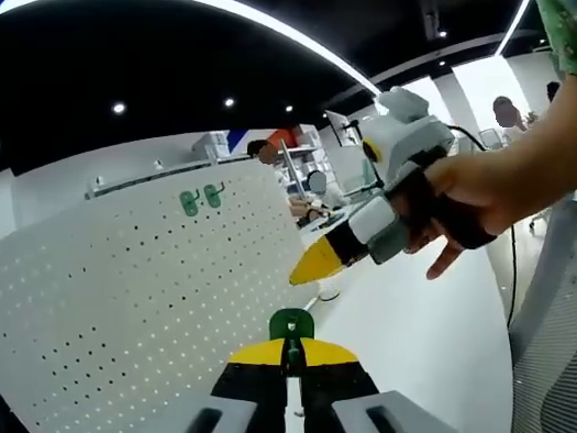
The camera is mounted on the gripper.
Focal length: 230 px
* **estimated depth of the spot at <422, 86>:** 434.9 centimeters.
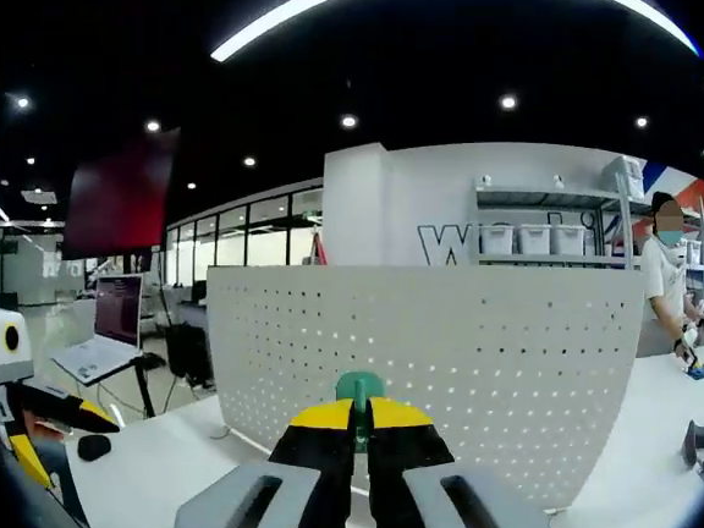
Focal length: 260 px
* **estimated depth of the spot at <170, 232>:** 544.3 centimeters.
